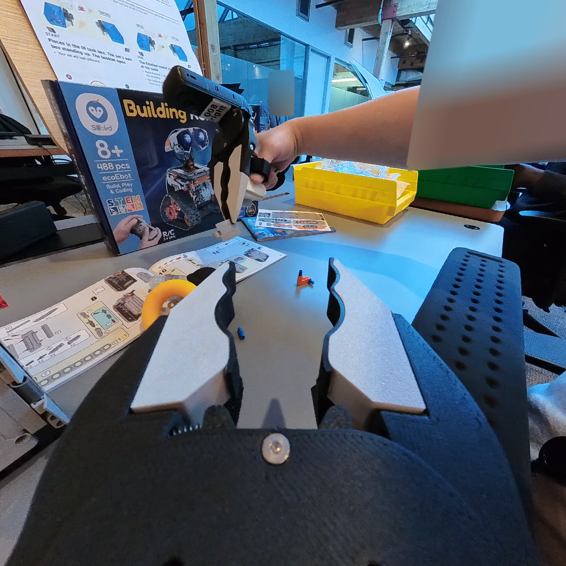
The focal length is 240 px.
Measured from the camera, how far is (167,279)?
28.6 centimetres

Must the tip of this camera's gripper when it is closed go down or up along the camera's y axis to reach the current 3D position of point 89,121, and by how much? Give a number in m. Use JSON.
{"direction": "up", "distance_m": 0.188}

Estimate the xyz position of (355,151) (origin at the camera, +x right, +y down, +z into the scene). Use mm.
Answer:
(107, -194, 349)

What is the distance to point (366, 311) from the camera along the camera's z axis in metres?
0.093

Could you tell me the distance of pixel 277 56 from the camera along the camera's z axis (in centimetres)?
489.9

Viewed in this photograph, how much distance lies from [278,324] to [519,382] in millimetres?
224

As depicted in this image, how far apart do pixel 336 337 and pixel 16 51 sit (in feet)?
1.771

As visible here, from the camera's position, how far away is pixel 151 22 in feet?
1.454

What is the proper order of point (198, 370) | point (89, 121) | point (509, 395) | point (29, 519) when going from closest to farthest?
point (29, 519)
point (198, 370)
point (509, 395)
point (89, 121)

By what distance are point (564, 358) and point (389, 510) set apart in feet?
1.800

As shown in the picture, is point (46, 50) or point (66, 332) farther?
point (46, 50)

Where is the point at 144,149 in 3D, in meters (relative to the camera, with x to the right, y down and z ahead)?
(-0.207, -0.199, 0.354)

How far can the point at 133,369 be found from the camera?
7.1 centimetres

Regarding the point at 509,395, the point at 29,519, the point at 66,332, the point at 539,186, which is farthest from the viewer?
the point at 539,186

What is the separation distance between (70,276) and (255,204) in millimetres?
377

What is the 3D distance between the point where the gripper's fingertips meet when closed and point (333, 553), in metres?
0.129

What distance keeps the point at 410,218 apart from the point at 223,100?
0.542m

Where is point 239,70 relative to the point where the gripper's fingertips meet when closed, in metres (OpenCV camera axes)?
(-0.799, -3.875, 4.183)

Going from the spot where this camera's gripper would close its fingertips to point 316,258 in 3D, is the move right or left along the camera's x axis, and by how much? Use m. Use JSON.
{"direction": "right", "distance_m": 0.060}

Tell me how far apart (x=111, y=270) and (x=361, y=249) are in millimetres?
426

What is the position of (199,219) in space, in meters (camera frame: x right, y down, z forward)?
(-0.167, -0.127, 0.476)

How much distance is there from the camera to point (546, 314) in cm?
135.6

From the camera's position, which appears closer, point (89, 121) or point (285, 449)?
point (285, 449)

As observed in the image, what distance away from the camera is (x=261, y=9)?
162.92 inches

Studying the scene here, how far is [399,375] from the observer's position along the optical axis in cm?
6.9

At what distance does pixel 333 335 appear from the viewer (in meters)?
0.082

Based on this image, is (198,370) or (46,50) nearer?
(198,370)
